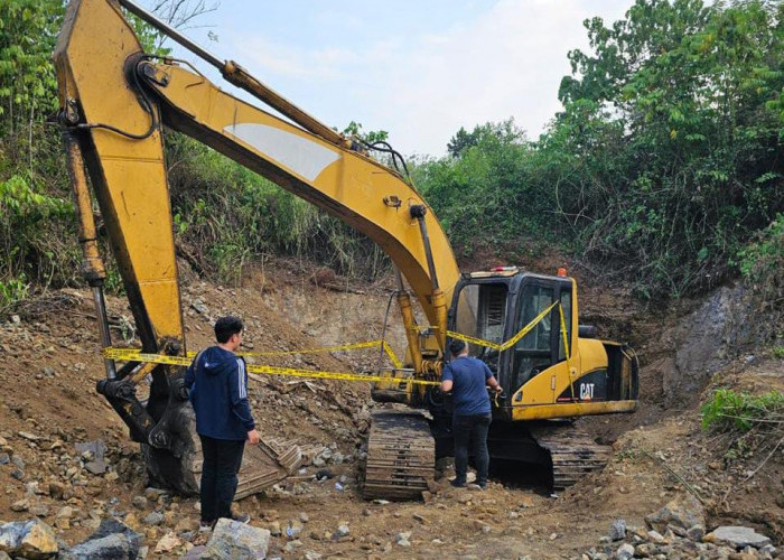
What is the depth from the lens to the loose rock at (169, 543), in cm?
421.1
